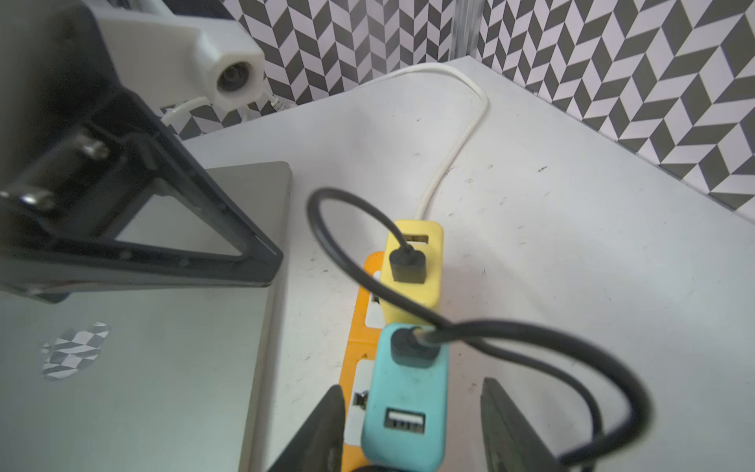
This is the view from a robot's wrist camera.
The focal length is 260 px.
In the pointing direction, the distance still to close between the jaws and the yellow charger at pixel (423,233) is 45 mm.
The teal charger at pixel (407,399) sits 17 mm from the gripper's fingertips.
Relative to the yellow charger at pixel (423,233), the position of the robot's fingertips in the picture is lower.
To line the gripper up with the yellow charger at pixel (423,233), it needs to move 8 mm to the right.
